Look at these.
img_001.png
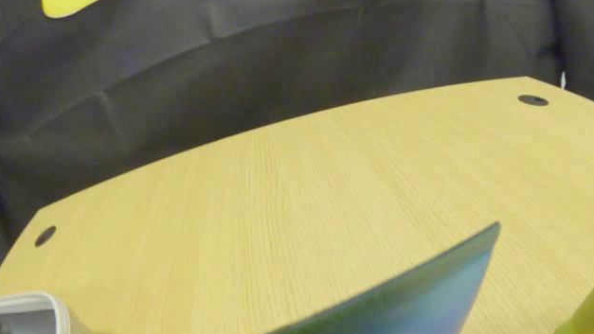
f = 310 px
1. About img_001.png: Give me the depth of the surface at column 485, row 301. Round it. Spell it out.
sixteen centimetres
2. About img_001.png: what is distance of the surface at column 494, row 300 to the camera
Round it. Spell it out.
sixteen centimetres
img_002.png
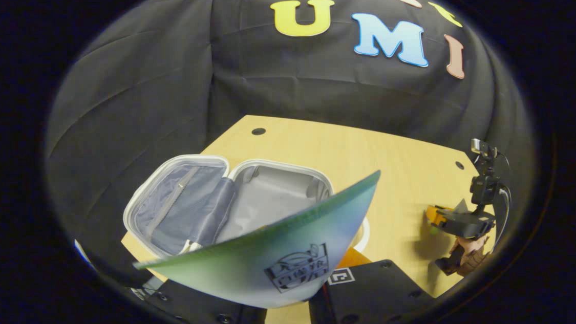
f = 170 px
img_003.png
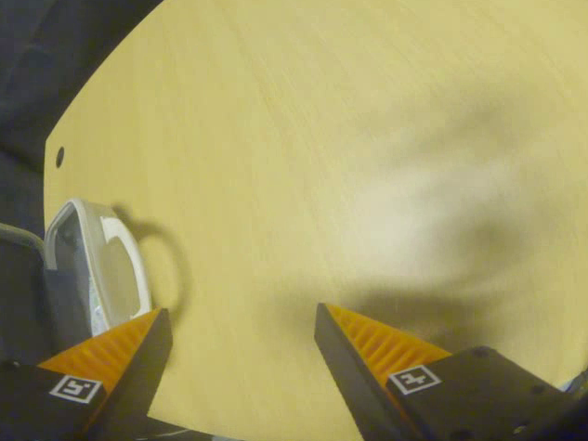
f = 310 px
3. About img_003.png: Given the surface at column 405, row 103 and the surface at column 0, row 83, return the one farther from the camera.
the surface at column 0, row 83
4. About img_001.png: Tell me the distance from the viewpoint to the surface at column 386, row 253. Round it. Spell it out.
twenty-three centimetres
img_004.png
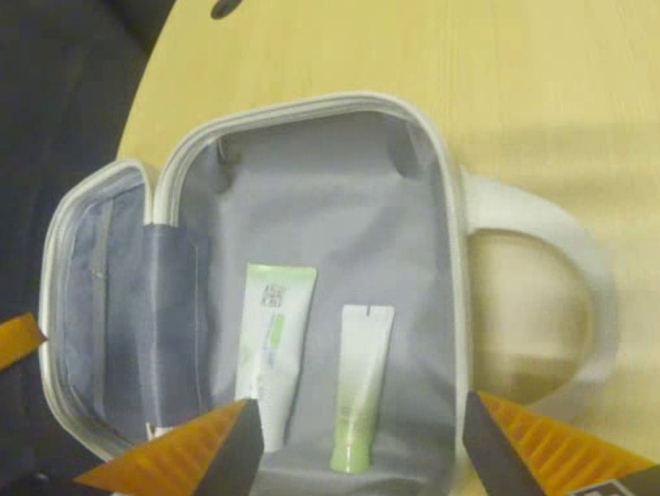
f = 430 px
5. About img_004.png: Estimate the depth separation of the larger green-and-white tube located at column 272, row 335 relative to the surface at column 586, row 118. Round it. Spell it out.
seven centimetres
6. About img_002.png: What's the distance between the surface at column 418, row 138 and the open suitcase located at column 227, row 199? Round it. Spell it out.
one hundred two centimetres
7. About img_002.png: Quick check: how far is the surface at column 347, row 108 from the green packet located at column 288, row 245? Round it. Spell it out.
eighty-nine centimetres
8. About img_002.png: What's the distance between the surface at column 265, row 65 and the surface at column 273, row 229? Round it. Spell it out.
one hundred three centimetres
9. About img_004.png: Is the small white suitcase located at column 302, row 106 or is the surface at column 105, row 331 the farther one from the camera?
the surface at column 105, row 331
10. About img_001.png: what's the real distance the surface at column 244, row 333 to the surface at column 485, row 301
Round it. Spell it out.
eighteen centimetres
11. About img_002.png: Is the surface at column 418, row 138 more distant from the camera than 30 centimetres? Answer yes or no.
yes
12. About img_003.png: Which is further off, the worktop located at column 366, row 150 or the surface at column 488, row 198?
the worktop located at column 366, row 150
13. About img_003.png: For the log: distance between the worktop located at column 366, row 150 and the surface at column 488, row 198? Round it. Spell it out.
ten centimetres
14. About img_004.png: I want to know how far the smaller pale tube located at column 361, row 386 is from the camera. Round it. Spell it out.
twenty-five centimetres
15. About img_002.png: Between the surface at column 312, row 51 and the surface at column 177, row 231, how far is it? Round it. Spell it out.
one hundred centimetres
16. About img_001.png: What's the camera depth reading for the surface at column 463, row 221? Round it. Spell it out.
twenty-four centimetres
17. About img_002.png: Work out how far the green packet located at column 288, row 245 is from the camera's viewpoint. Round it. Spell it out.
five centimetres
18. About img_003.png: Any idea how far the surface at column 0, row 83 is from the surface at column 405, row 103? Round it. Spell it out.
one hundred two centimetres
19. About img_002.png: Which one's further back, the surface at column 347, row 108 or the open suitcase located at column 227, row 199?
the surface at column 347, row 108
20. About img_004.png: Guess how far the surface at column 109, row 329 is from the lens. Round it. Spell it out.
thirty-eight centimetres
